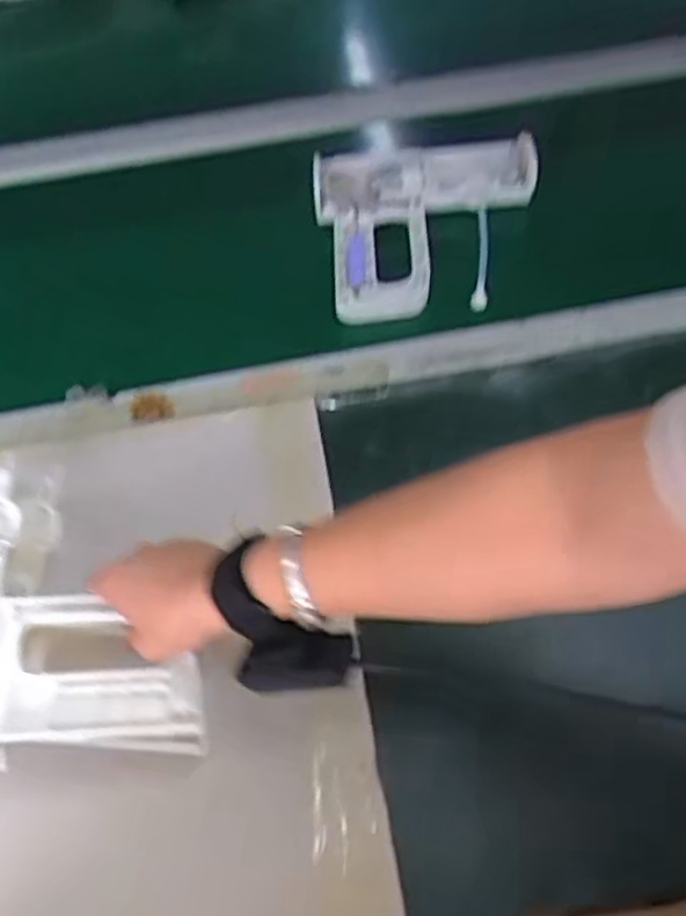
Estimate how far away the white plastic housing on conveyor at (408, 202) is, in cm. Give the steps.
Edge pixels: (313, 190), (535, 190)
Real size ≈ 21.2 cm
Apparent size = 535 - 313 = 222 px
Focal length ≈ 790 px
Depth = focal length * real size / apparent size = 790 * 21.2 / 222 = 75.4 cm
